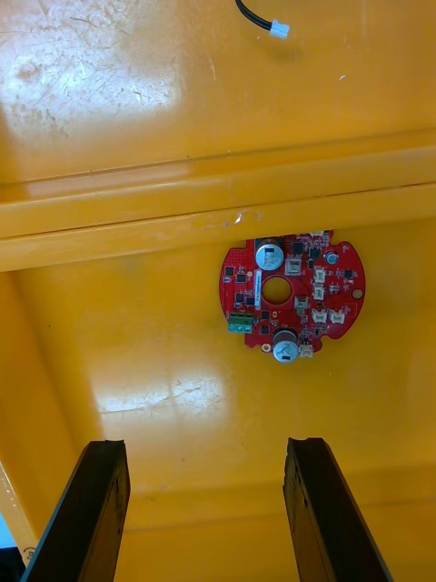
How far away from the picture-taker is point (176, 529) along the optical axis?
12.54 inches

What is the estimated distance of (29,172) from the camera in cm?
21.2

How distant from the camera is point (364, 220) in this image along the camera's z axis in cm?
15.7

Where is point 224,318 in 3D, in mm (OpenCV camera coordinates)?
(11, 25, 247)

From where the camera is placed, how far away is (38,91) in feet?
0.647

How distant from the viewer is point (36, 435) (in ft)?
0.792

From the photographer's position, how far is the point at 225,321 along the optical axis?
24.8cm

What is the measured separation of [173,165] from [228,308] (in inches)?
3.83

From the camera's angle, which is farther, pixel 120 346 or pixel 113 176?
pixel 120 346

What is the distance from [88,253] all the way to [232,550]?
0.945ft

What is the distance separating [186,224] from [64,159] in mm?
103

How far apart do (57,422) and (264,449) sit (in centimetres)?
16.4

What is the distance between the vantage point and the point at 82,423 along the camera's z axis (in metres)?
0.281

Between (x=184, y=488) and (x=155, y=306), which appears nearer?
(x=155, y=306)

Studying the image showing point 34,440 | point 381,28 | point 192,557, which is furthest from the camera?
point 192,557

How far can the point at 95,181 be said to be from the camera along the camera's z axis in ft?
0.622

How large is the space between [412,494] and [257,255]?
0.270m

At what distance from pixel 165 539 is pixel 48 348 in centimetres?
20.4

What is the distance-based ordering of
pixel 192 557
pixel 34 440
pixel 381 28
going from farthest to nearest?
pixel 192 557
pixel 34 440
pixel 381 28

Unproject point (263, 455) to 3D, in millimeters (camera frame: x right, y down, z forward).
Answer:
(45, 142, 292)

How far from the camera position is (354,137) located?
205mm

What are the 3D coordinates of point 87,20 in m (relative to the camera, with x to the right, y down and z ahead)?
(-0.064, -0.137, 0.185)
